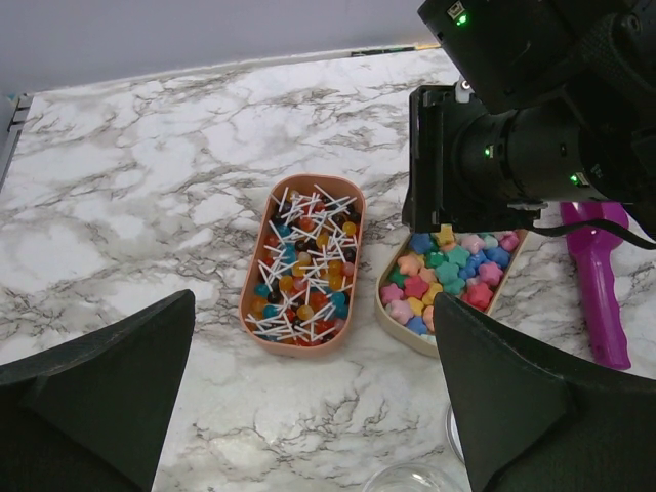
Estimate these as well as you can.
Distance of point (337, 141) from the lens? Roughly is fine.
20 in.
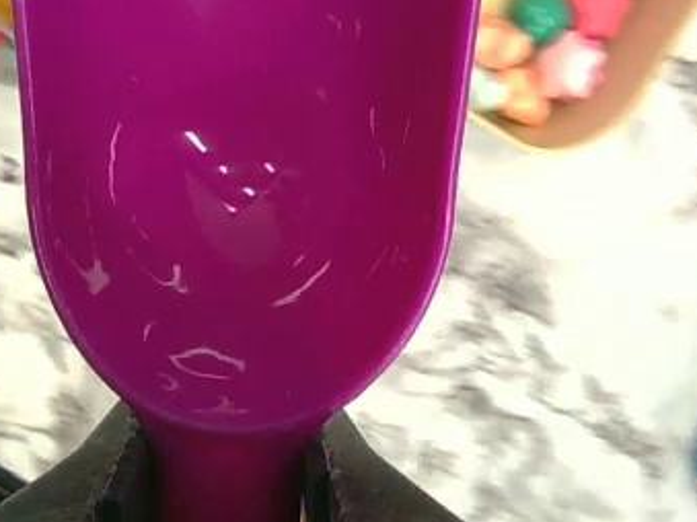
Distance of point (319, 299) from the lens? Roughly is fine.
5 in.
